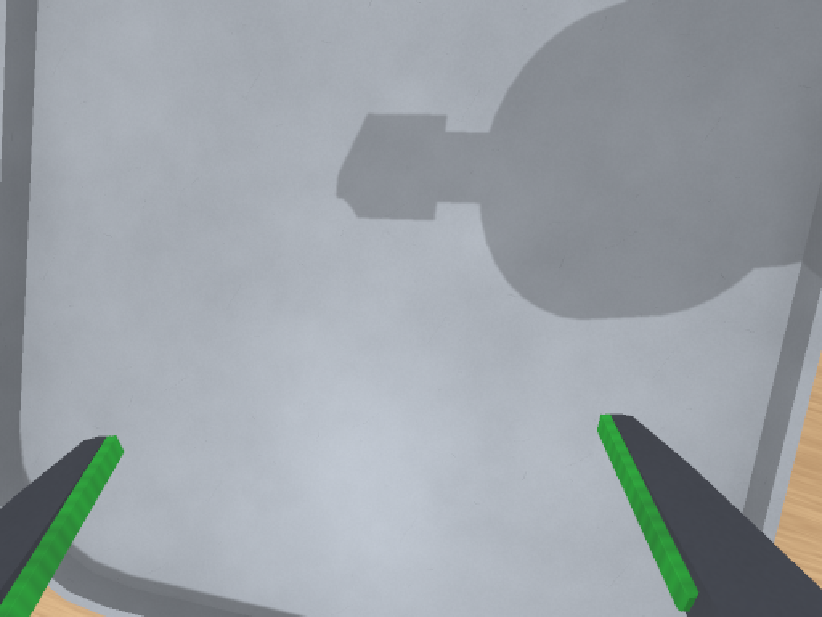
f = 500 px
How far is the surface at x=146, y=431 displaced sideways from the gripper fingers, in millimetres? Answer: left by 94
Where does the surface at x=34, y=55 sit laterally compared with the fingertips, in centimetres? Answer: left by 12.8
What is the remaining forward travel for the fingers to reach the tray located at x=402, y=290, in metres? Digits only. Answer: 0.089
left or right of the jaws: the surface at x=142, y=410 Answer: left
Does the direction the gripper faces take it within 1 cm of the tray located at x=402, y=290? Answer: no
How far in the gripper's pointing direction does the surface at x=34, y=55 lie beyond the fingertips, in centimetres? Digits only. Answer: 14.9
